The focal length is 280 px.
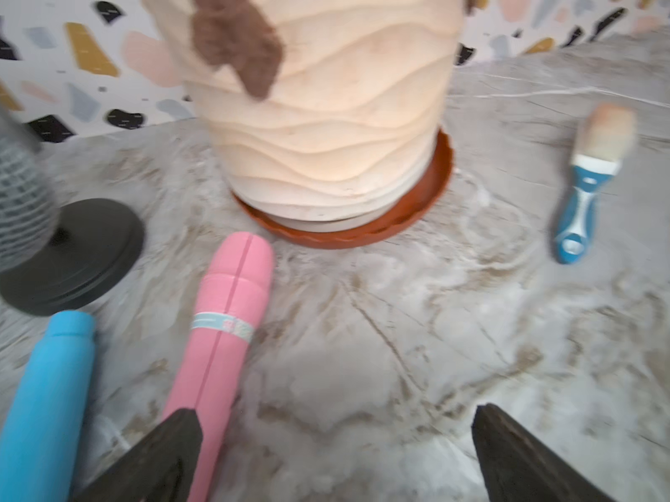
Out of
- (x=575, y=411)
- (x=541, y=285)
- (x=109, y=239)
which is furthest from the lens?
(x=109, y=239)

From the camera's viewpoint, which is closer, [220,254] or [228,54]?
[228,54]

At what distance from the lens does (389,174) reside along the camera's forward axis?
0.630ft

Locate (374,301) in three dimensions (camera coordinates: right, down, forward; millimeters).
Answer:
(28, 35, 205)

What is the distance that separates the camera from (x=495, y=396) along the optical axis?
0.16m

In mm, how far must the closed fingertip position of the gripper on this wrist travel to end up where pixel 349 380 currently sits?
85

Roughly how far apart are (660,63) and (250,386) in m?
0.61

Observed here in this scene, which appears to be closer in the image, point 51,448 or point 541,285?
point 51,448

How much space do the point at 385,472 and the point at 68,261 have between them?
0.28 m

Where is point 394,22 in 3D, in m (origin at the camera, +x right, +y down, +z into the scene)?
(0.027, -0.096, 0.129)

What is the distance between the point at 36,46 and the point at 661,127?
0.67 meters

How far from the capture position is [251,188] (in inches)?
7.74

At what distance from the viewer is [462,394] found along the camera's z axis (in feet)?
0.54

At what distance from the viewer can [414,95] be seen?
161 mm

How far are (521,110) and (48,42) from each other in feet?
1.73

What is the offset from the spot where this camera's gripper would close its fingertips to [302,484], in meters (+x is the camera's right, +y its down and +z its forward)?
(-0.018, 0.063, 0.053)

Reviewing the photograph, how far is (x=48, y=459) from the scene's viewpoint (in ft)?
0.46

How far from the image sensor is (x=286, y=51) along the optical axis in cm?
12.8

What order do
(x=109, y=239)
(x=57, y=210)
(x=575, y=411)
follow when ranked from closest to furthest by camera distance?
(x=57, y=210)
(x=575, y=411)
(x=109, y=239)

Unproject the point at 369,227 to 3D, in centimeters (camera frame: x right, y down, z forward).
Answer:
(2.7, -1.7, 22.6)

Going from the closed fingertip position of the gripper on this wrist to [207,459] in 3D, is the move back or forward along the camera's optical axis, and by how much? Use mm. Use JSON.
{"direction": "forward", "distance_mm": 43}

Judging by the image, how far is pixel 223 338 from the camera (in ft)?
0.53

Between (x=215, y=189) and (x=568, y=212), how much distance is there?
320 millimetres

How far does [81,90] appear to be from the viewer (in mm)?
347

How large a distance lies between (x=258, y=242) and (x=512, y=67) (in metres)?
0.43

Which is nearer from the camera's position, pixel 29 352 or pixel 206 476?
pixel 206 476

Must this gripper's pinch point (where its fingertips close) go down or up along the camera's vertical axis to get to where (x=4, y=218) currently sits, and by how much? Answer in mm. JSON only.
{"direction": "up", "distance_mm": 63}
